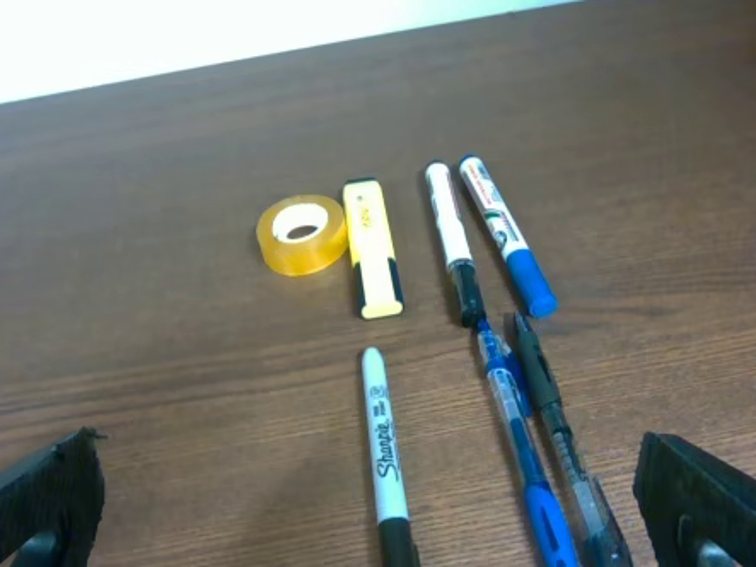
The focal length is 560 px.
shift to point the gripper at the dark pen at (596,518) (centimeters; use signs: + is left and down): (-8.4, 10.6)
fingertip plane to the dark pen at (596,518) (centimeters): 7.9
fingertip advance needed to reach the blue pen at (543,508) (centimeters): 8.2
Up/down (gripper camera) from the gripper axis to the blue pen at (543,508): down
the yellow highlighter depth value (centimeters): 35.0
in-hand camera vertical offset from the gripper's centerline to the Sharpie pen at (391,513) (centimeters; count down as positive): 10.9
